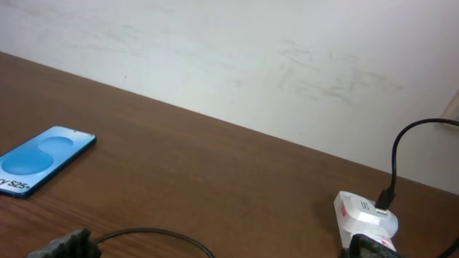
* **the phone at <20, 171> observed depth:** 13 in
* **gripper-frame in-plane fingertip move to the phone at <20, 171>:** left 10 in / down 4 in
